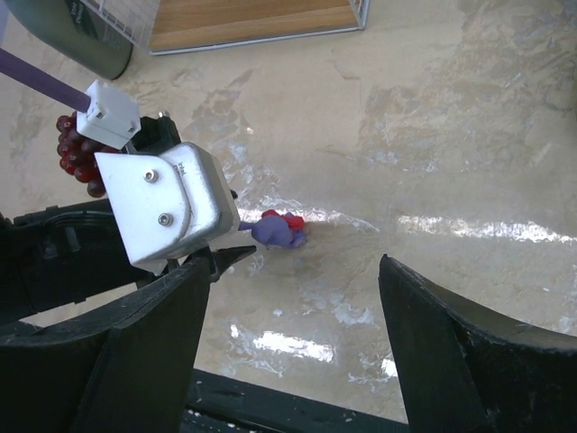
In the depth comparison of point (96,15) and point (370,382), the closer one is point (370,382).
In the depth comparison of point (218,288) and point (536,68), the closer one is point (536,68).
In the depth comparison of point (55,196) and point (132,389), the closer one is point (132,389).
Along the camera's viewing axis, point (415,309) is 10.3 cm out.
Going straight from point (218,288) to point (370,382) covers 17.8 cm.
